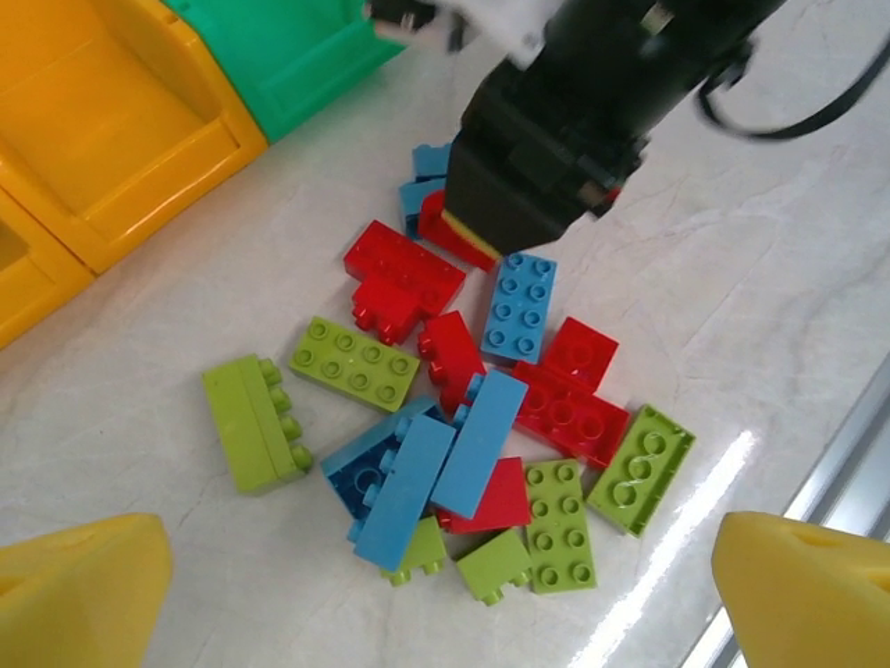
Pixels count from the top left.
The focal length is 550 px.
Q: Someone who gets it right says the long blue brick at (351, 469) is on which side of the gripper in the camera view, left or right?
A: left
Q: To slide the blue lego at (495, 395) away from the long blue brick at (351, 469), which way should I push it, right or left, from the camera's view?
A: right
